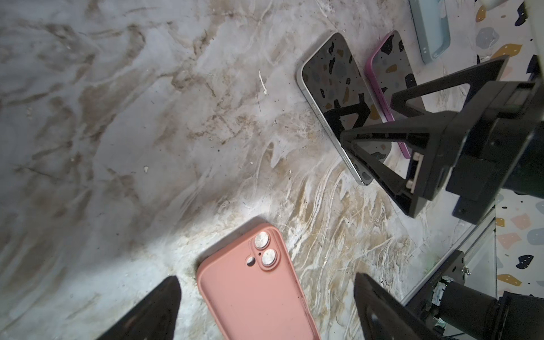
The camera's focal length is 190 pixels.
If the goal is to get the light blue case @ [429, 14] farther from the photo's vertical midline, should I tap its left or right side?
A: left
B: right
A: left
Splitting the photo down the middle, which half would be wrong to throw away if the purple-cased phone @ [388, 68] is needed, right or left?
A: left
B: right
B: right
